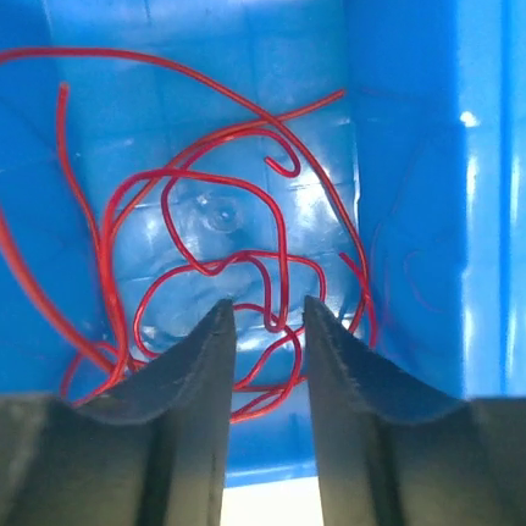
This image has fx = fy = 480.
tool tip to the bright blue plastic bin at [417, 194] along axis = 0.02 m
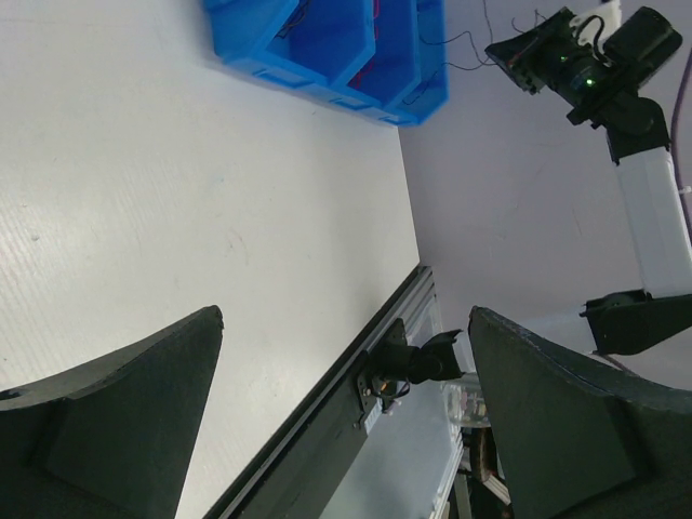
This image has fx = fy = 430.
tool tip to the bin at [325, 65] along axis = 0.43 m
